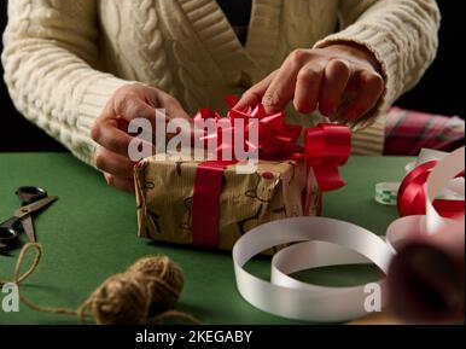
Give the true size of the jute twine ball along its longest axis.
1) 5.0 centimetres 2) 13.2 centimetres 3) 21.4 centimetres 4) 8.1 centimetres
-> 4) 8.1 centimetres
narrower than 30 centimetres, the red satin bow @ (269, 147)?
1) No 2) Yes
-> 2) Yes
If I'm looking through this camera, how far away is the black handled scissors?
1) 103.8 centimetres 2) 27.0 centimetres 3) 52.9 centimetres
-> 1) 103.8 centimetres
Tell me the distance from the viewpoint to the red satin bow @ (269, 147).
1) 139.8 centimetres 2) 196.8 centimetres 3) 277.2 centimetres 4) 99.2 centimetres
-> 4) 99.2 centimetres
